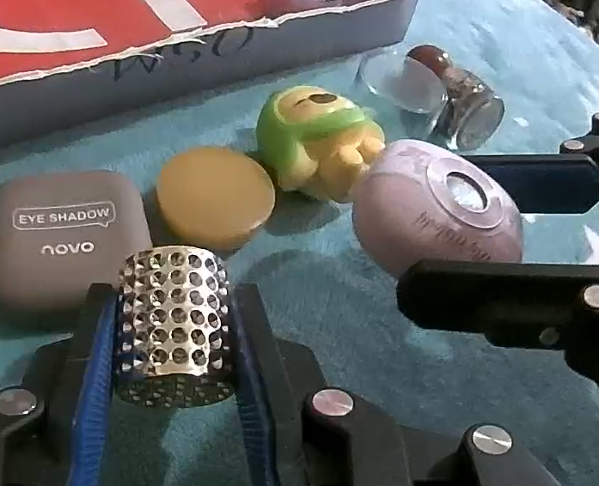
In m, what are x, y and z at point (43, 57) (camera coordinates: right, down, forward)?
(-0.109, -0.080, 0.200)

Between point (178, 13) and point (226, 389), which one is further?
point (178, 13)

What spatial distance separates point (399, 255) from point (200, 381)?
5.6 centimetres

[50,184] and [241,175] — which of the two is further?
[241,175]

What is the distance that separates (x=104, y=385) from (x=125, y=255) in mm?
53

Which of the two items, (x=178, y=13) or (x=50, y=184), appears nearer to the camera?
(x=50, y=184)

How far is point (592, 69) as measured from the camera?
0.340m

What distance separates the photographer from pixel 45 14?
8.75 inches

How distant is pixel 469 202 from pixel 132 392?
9.4cm

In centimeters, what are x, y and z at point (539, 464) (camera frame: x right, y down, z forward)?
(3.9, 3.5, 7.2)

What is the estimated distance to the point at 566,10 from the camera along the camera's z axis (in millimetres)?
1776

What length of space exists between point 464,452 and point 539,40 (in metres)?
0.350

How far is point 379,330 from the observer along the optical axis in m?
0.168

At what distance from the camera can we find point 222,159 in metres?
0.171

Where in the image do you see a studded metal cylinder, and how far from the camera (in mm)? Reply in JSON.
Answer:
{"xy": [173, 337], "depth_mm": 103}

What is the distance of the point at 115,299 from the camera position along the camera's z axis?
11.0cm

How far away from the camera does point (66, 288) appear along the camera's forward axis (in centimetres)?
12.9

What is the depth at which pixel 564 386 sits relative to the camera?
17.2 centimetres
